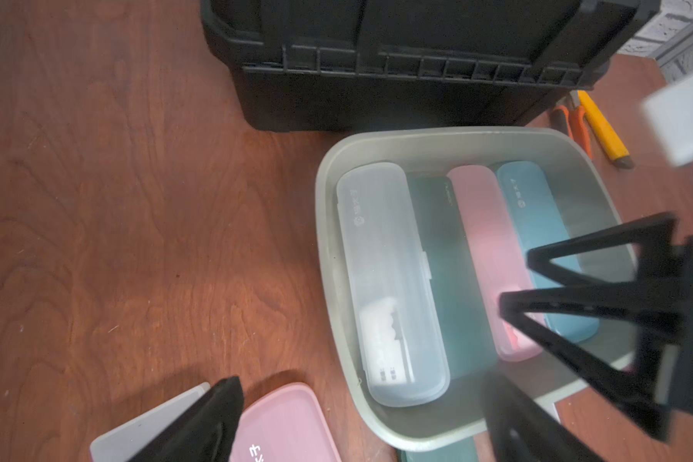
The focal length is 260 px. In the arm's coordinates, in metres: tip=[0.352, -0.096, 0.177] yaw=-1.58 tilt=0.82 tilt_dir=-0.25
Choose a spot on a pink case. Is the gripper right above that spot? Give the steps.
Pink case: pixel (499, 262)
Spot straight below the gripper: (323, 350)
Offset right in the picture ≈ 0.200 m
Offset up in the picture ≈ 0.087 m
Picture right, in the arm's axes = (cos(yaw), sin(yaw)) = (cos(-1.58), sin(-1.58)) = (-0.009, -1.000)
Picture up, in the arm's axes = (-sin(yaw), cos(yaw)) = (1.000, -0.009)
Move = offset right * picture right + offset up * picture up = 0.200 * (-0.009, -1.000) + 0.087 * (1.000, -0.009) = (0.085, -0.201) m
Target = tip + move = (0.352, -0.096) + (0.085, -0.201) = (0.437, -0.297) m
Distance to move = sqrt(0.085^2 + (-0.201)^2) = 0.218 m
Lined up (within 0.02 m)? 0.218 >= 0.02, so no
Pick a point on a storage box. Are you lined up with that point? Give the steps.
Storage box: pixel (424, 427)
Spot straight below the gripper: (323, 350)
Offset right in the picture ≈ 0.075 m
Offset up in the picture ≈ -0.050 m
Picture right, in the arm's axes = (cos(yaw), sin(yaw)) = (cos(-1.58), sin(-1.58)) = (-0.009, -1.000)
Picture up, in the arm's axes = (-sin(yaw), cos(yaw)) = (1.000, -0.009)
Move = offset right * picture right + offset up * picture up = 0.075 * (-0.009, -1.000) + (-0.050) * (1.000, -0.009) = (-0.051, -0.075) m
Target = tip + move = (0.352, -0.096) + (-0.051, -0.075) = (0.301, -0.171) m
Distance to move = sqrt((-0.051)^2 + (-0.075)^2) = 0.091 m
Lined up (within 0.02 m)? 0.091 >= 0.02, so no
